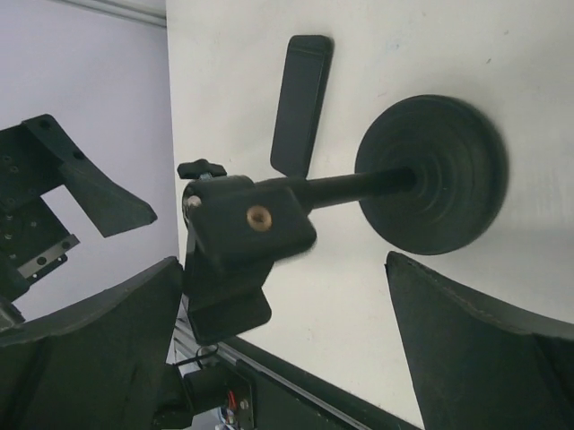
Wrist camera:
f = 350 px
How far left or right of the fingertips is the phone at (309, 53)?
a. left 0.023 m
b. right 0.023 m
b. right 0.023 m
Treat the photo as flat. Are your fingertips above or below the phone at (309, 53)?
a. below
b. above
a. below
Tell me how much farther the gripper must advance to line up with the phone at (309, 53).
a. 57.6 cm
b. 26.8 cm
b. 26.8 cm
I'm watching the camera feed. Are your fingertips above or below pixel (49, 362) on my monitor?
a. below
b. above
b. above
